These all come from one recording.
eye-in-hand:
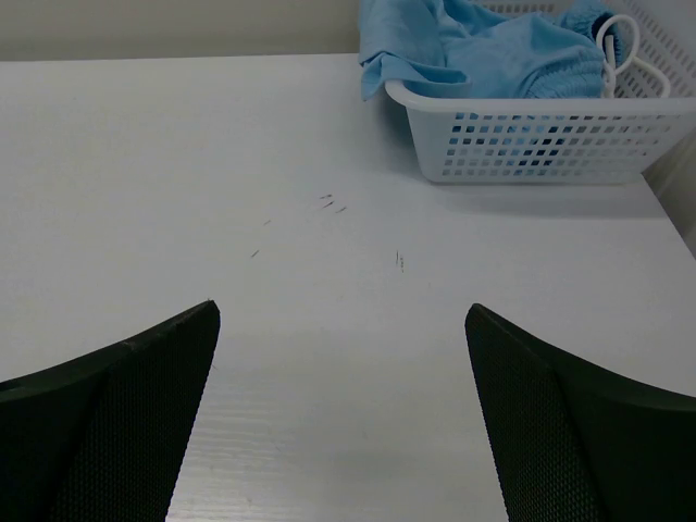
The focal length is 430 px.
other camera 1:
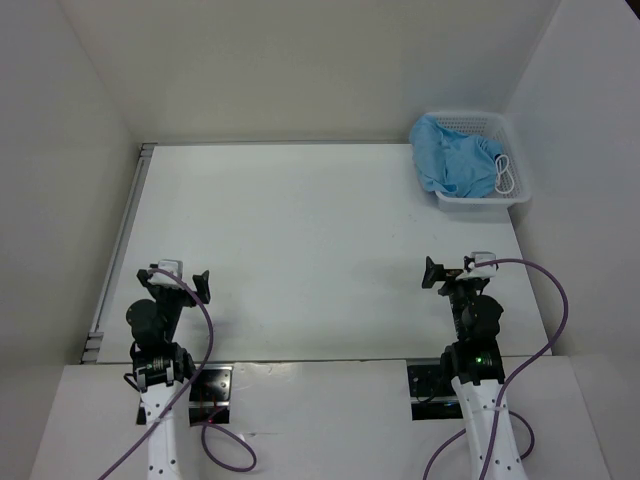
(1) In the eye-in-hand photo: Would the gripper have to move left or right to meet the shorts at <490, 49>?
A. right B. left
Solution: A. right
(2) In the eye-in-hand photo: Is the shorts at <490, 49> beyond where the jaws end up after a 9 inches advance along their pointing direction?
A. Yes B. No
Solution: A. Yes
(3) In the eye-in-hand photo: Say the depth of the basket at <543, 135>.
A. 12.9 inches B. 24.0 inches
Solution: A. 12.9 inches
